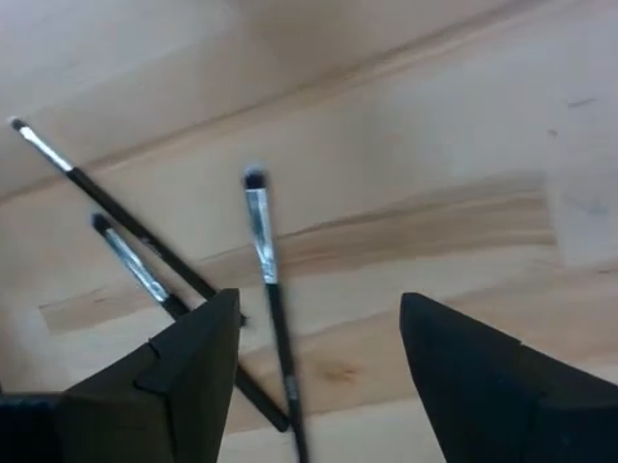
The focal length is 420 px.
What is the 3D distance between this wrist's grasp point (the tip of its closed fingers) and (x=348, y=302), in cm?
7.1

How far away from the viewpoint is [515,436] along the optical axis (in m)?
0.064

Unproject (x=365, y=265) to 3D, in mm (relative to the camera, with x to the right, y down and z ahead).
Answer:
(23, 14, 174)

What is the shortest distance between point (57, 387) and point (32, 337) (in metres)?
0.030

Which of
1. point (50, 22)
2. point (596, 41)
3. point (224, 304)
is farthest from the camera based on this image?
point (50, 22)

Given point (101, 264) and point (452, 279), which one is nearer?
point (452, 279)

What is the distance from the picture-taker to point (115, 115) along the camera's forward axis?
0.177 metres

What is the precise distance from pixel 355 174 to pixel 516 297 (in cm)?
8.0

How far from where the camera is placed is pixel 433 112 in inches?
6.27

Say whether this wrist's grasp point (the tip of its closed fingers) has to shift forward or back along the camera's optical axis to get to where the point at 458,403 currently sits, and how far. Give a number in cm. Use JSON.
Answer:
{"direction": "back", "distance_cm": 3.0}

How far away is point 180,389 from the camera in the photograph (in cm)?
6.2

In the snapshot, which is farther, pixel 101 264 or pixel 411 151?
pixel 101 264

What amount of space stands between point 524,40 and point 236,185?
0.391ft

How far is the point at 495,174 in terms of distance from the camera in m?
0.161

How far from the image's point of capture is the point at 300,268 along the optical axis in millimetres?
178

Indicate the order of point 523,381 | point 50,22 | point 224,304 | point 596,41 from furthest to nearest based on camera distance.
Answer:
1. point 50,22
2. point 596,41
3. point 224,304
4. point 523,381

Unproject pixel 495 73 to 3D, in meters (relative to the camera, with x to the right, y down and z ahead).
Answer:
(0.067, -0.057, 0.154)

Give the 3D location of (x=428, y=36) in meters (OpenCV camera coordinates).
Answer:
(0.043, -0.071, 0.154)

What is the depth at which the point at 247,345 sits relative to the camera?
18.9 centimetres

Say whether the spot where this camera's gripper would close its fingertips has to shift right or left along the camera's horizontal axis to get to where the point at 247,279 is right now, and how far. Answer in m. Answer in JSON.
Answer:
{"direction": "left", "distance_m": 0.030}

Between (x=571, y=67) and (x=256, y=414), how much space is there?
191 millimetres

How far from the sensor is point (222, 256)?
0.599 feet

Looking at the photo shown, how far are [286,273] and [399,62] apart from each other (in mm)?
94

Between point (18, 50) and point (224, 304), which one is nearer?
point (224, 304)

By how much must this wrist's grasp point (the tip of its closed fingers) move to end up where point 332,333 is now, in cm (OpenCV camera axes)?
(0.7, 2.4, 7.2)

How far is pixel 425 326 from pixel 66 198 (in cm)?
17.2

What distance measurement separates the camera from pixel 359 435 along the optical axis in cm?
19.0
